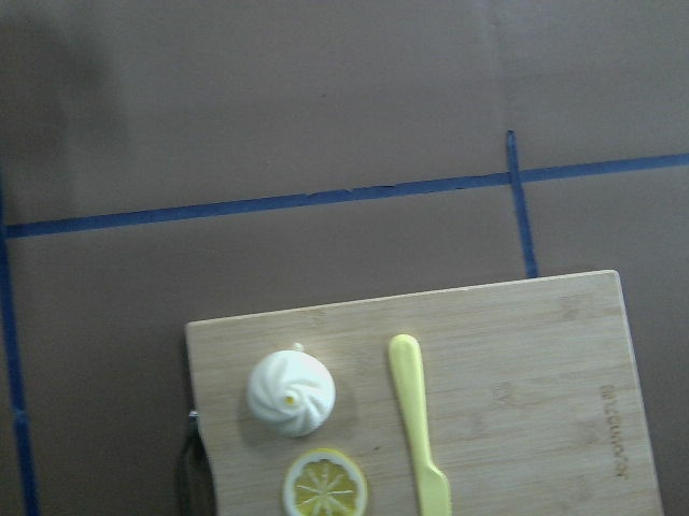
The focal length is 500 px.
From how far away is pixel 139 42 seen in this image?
15.47 inches

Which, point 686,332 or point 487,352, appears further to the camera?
point 686,332

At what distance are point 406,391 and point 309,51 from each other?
0.28 m

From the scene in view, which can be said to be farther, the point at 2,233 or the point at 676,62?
the point at 676,62

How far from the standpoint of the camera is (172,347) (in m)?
0.38

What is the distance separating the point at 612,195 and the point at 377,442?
0.27m

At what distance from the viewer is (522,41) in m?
0.41

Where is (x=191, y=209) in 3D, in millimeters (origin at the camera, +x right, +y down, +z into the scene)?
(-118, -39, 385)

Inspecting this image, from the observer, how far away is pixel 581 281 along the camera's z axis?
381mm

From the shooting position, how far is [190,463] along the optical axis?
1.202 feet

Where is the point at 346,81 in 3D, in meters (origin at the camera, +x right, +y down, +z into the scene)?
(0.001, -0.143, 0.400)

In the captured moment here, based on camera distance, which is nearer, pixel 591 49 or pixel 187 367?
pixel 187 367

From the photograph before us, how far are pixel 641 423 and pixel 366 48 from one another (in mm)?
359

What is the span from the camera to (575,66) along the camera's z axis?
0.41 m

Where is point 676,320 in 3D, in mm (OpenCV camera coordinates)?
(267, 49, 400)

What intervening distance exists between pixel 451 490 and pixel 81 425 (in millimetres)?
275

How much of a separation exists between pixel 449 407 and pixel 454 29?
300 mm

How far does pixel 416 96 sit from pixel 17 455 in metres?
0.41

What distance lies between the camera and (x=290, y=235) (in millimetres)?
388

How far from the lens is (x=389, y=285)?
389mm

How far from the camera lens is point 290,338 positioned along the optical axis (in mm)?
365
